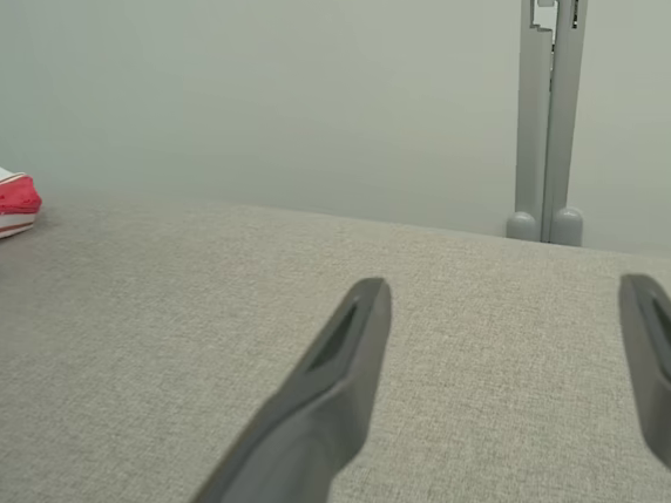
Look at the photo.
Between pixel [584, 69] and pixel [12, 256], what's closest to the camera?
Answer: pixel [12, 256]
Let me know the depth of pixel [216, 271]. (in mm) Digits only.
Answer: 390
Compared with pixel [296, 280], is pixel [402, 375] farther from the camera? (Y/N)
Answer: N
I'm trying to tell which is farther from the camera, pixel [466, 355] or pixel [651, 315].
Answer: pixel [466, 355]
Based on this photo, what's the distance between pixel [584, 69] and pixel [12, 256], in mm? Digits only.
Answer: 539
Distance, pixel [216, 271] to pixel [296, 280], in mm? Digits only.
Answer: 54
